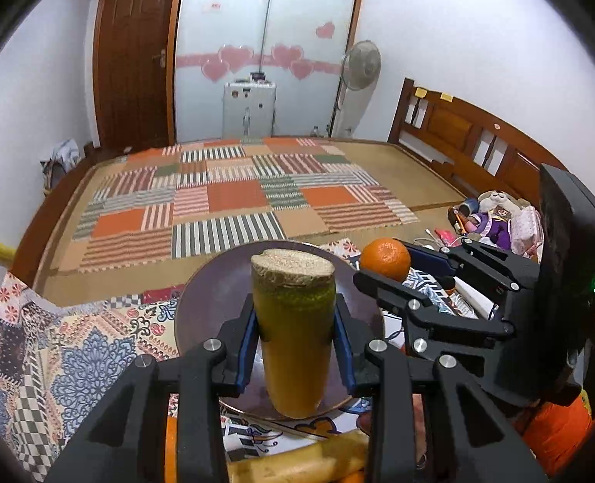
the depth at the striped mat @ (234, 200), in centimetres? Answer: 69.9 cm
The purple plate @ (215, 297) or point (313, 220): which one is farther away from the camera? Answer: point (313, 220)
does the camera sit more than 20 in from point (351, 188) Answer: yes
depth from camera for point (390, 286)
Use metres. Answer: 0.135 m
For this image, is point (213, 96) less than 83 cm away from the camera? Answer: no
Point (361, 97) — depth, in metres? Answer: 1.680 m
